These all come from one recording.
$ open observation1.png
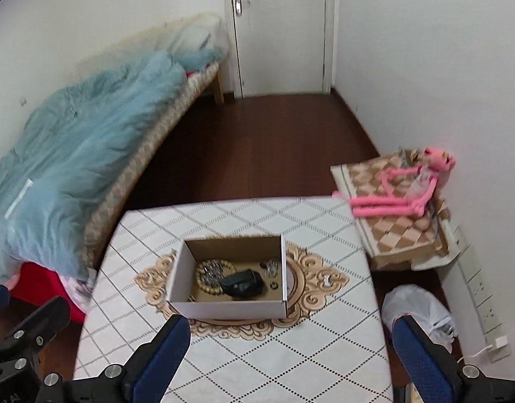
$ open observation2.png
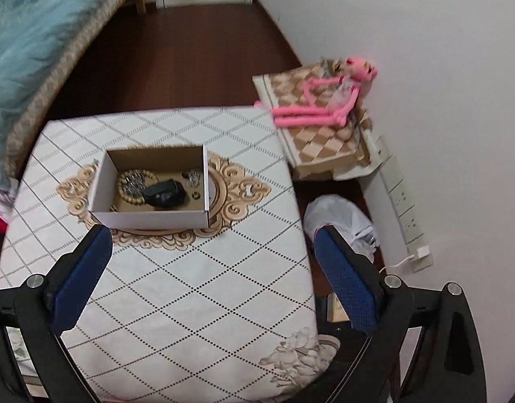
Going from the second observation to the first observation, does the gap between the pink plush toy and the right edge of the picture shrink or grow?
shrink
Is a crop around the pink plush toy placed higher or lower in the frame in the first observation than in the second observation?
lower
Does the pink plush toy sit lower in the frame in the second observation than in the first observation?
no
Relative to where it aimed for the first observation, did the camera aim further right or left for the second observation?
right
